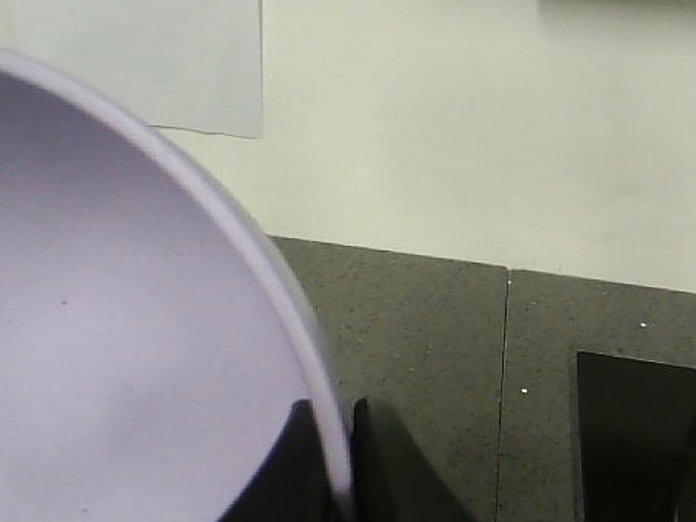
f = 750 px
(1) In this picture, how far from the camera is the surface at (234, 147)? No need to be exact.
Solution: 74 centimetres
(2) How far off is the surface at (502, 505) from whoever took this picture? No need to be exact.
Solution: 55 centimetres
(3) Camera distance of the surface at (475, 95)? No need to be exact.
Solution: 65 centimetres
(4) how far away is the surface at (194, 322) from the camera in this shot
No need to be exact.
Solution: 15 centimetres
